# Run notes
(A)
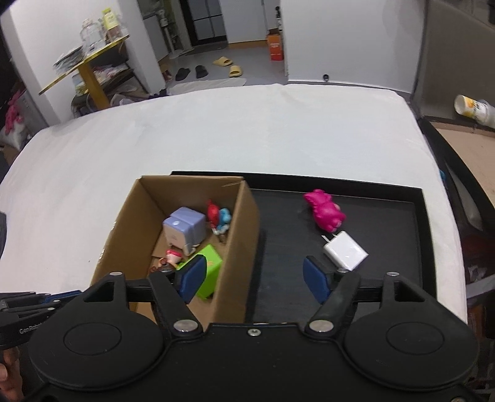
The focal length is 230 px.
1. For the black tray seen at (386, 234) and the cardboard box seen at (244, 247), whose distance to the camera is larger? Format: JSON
{"result": "black tray"}
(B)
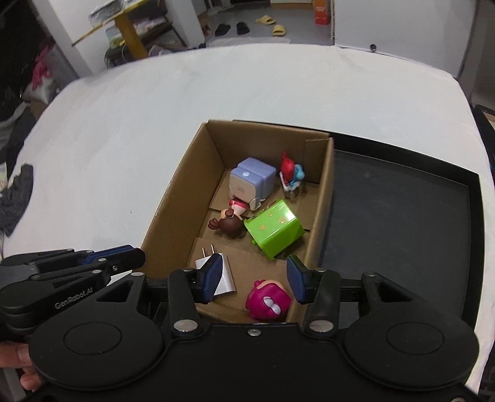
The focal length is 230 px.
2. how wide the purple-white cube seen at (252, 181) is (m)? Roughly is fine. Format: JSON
{"result_m": 0.06}
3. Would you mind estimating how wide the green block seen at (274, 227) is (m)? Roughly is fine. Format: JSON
{"result_m": 0.05}
